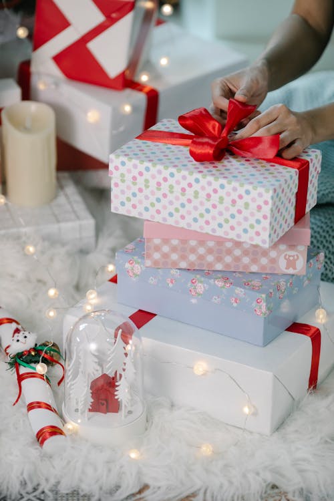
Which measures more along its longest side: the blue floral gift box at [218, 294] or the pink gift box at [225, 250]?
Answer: The blue floral gift box
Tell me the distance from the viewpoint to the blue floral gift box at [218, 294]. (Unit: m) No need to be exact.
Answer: 1.5 metres
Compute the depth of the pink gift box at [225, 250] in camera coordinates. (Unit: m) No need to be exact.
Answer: 1.5 metres
